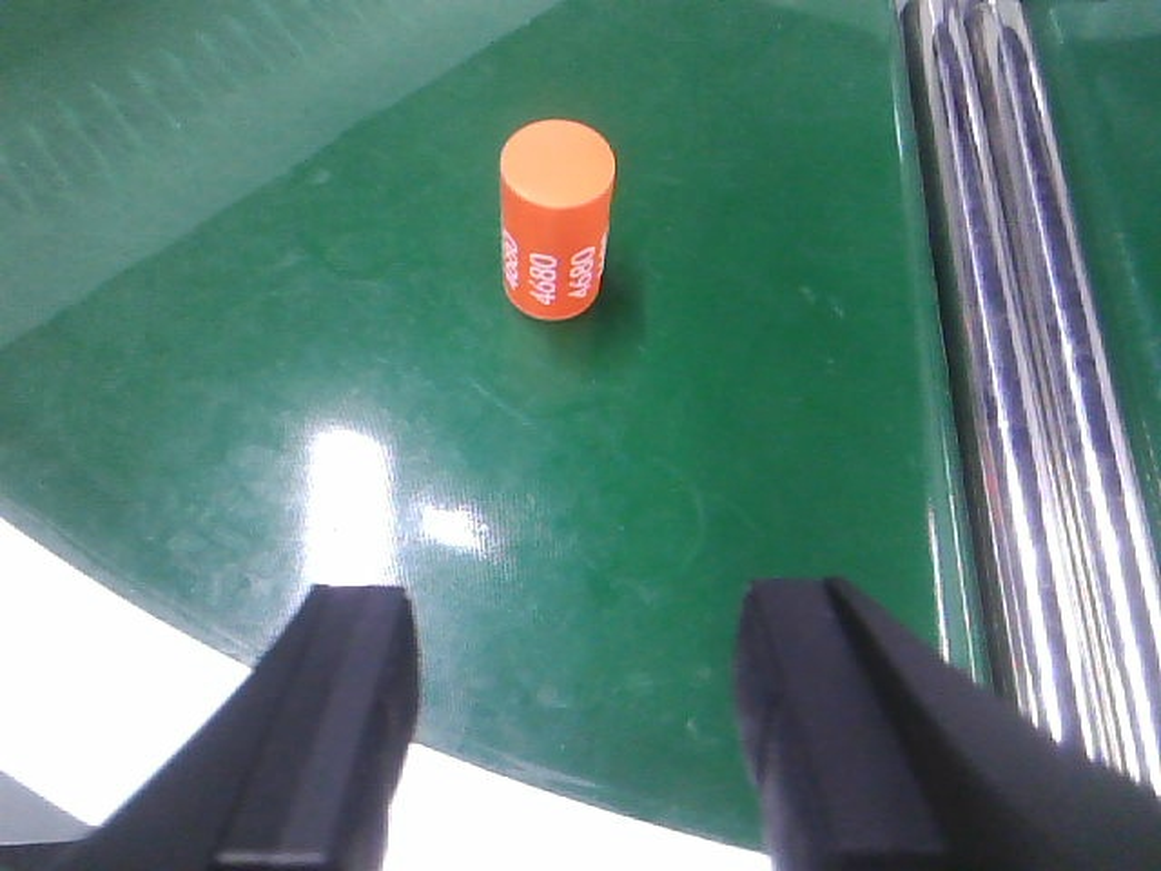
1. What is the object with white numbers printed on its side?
An orange cylinder resembling a battery cell
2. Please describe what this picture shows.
An orange cylinder marked with white numbers stands on a glossy green surface beside shiny metal bars, with two dark gripper fingers visible in the foreground.
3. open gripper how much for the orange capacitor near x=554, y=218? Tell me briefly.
I'd say 4.3 centimeters.
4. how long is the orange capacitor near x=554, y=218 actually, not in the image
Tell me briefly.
I'd guess 8.7 centimeters.
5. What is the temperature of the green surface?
The temperature of the green surface cannot be determined from the photo.
